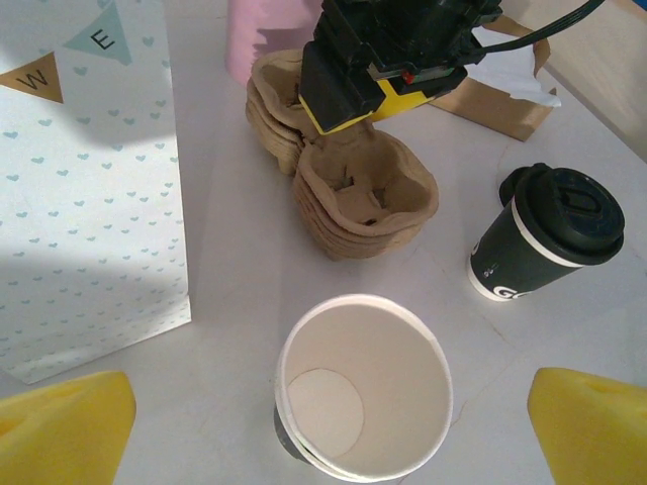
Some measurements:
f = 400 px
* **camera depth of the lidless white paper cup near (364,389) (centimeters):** 28
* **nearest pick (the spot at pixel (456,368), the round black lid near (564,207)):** round black lid near (564,207)
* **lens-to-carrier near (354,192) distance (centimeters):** 37
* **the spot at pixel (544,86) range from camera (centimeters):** 64
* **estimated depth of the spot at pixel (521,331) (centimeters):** 38
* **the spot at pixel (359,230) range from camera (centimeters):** 30
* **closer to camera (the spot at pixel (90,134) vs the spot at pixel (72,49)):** spot at pixel (72,49)
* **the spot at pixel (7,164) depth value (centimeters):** 13
